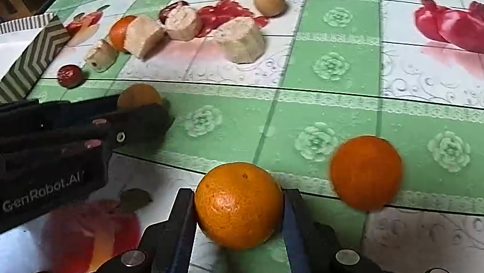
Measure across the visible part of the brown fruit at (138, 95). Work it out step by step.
Real size ≈ 2.6 cm
Edges: (118, 97), (160, 94)
Size in the image = √((160 − 118)² + (97 − 94)²) = 42 px
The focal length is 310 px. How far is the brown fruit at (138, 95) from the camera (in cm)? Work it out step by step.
Distance = focal length × real size / size in the image = 310 × 2.6 / 42 = 19.2 cm
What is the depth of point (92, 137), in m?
0.130
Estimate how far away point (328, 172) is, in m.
0.139
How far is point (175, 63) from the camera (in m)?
0.226
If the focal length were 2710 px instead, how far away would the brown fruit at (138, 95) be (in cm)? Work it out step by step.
Distance = focal length × real size / size in the image = 2710 × 2.6 / 42 = 167.8 cm
